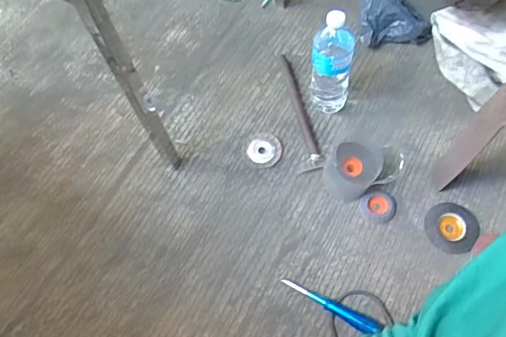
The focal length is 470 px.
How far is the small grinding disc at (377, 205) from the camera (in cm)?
92.3
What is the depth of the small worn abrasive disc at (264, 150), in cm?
98.7
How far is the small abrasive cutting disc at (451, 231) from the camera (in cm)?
90.6
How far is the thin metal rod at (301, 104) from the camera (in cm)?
102.8
